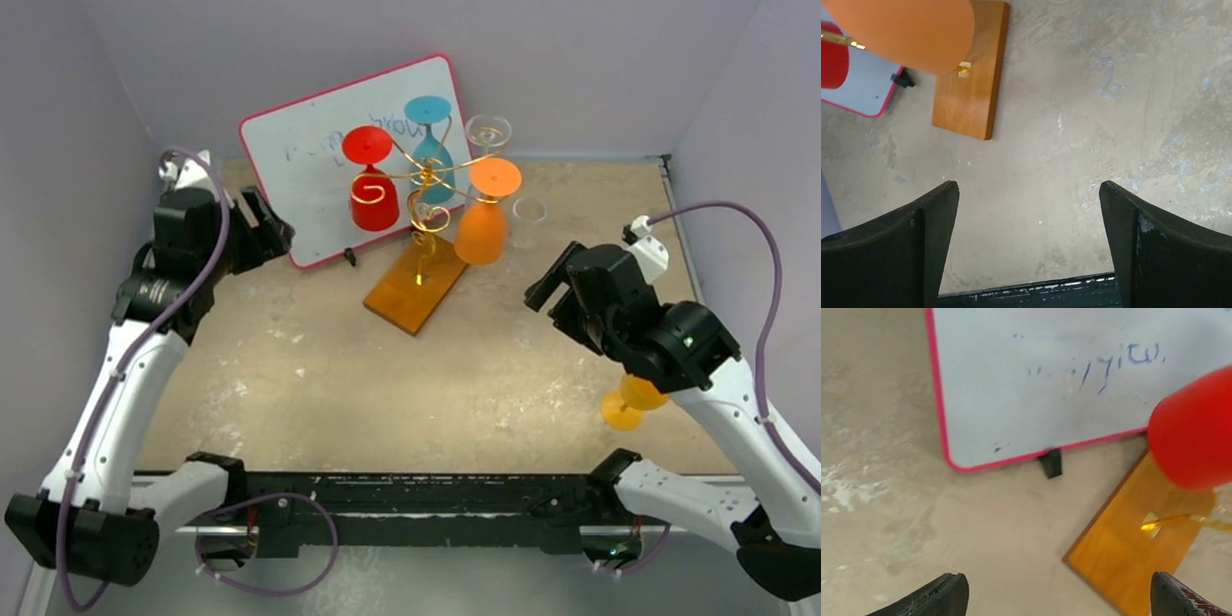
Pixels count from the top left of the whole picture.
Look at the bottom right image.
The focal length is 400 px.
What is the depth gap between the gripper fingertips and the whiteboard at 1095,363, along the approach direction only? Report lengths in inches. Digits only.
11.3
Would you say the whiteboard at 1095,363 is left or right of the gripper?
right
